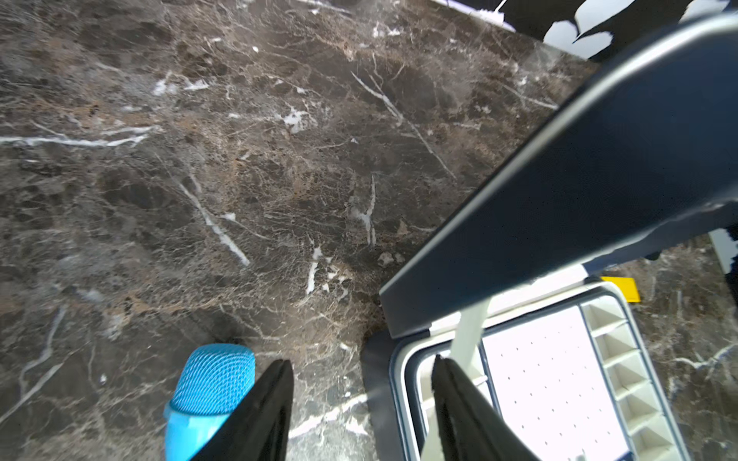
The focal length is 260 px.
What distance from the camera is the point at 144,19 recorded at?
0.244 meters

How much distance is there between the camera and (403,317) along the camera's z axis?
13.3cm

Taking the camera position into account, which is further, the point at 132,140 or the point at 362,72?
the point at 362,72

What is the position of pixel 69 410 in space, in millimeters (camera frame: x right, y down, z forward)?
(-182, 109, 160)

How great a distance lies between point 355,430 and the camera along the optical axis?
0.205m

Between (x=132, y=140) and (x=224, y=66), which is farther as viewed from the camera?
(x=224, y=66)

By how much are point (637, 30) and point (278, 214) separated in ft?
2.342

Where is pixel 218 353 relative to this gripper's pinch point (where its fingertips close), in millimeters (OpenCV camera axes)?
(-90, 25, 66)

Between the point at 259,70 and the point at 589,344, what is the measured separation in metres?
0.381

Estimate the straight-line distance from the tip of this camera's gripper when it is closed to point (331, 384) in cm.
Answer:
13.6

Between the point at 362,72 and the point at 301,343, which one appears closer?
the point at 301,343

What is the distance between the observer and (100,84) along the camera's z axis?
0.217m

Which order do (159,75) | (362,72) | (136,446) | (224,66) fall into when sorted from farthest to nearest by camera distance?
(362,72), (224,66), (159,75), (136,446)

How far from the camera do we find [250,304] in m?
0.206

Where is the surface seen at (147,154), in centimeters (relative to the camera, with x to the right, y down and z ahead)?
(-17.8, -5.3, 21.3)

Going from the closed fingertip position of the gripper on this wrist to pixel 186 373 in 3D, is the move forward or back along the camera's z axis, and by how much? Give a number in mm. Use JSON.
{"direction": "forward", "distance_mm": 57}

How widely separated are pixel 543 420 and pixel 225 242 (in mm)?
266

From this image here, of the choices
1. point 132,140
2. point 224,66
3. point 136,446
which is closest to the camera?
point 136,446

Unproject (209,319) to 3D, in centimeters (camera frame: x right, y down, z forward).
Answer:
(-11.6, 6.8, 19.5)

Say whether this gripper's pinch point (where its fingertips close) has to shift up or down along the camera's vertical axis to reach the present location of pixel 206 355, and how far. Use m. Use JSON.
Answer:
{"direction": "down", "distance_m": 0.025}

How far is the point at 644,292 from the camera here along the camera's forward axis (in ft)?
1.176

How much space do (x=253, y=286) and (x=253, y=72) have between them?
20.1cm

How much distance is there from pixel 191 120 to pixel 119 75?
0.067m

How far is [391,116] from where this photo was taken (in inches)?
11.95

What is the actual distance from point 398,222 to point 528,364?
0.151m

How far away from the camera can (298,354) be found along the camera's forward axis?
0.207 metres

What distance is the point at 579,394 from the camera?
0.633 feet
